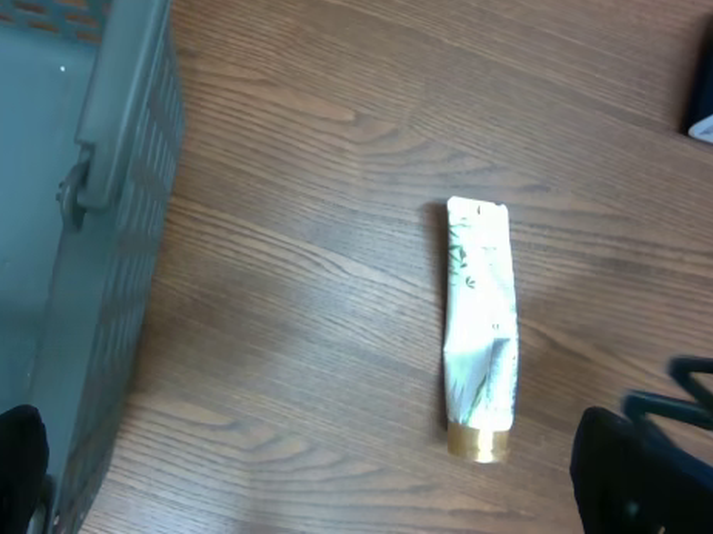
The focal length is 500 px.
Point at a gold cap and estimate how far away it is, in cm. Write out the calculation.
Pixel: (479, 446)
Opposite edges: (449, 439), (506, 449)
Size in pixels = sqrt((506 - 449)^2 + (449 - 439)^2) = 58 px
True size ≈ 4.5 cm
Depth = focal length * true size / size in pixels = 500 * 4.5 / 58 = 38.8 cm
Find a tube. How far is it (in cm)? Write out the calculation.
Pixel: (482, 324)
Opposite edges: (480, 201), (480, 462)
Size in pixels = 462 - 201 = 261 px
True size ≈ 21.1 cm
Depth = focal length * true size / size in pixels = 500 * 21.1 / 261 = 40.4 cm
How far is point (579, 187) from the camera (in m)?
0.451
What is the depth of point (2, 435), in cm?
8.3
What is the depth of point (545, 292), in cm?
44.6
